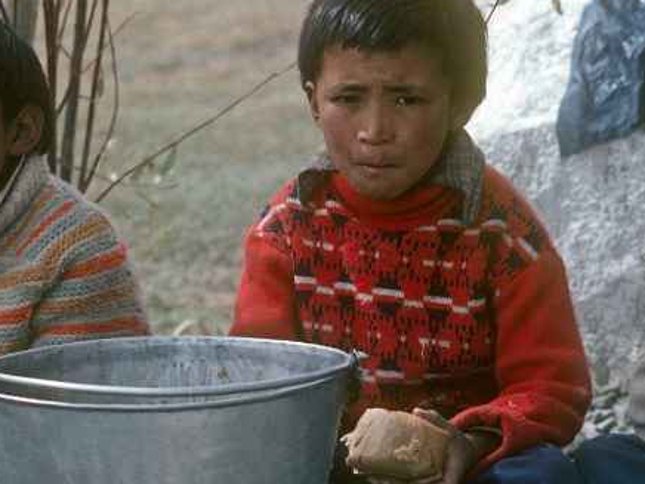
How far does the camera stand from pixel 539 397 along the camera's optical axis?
6.11 metres

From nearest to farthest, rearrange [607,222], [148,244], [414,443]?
1. [414,443]
2. [607,222]
3. [148,244]

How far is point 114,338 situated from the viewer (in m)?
5.83

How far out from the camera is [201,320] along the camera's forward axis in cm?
1174

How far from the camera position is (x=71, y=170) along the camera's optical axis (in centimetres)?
771

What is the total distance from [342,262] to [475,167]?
28 cm

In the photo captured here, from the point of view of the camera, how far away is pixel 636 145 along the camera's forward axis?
8.93m

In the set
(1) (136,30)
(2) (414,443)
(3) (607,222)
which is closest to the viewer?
(2) (414,443)

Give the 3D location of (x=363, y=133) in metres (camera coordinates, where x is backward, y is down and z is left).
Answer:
(-6.13, -0.16, -0.06)

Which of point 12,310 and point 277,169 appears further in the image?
point 277,169

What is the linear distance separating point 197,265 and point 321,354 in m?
7.73

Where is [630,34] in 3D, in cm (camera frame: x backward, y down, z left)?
(-888, -45, -67)

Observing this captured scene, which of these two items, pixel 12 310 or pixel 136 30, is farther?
pixel 136 30

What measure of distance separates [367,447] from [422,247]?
0.75 metres

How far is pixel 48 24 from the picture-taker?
7.34m

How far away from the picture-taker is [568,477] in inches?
243

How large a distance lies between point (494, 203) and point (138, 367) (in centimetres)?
78

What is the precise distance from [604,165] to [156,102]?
9.04 metres

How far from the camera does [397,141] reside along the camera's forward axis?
6.14 m

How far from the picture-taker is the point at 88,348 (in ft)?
19.1

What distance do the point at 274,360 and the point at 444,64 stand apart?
26.0 inches

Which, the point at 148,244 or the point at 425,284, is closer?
the point at 425,284

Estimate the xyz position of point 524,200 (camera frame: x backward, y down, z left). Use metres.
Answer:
(-6.48, -0.07, -0.32)
